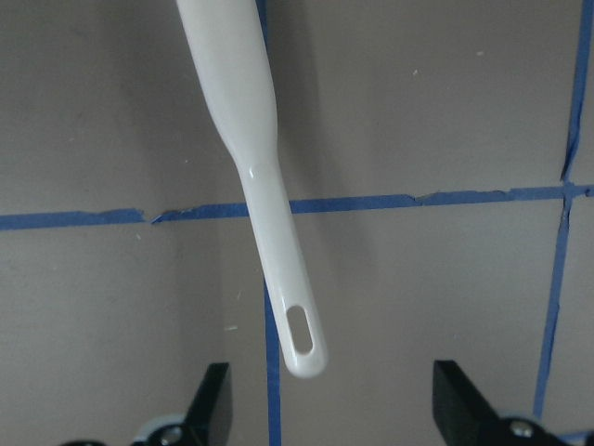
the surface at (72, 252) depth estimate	29 cm
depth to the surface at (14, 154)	27 cm
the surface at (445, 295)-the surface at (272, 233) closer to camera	The surface at (272, 233)
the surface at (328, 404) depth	35 cm
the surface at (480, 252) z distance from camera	34 cm
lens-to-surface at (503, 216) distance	33 cm
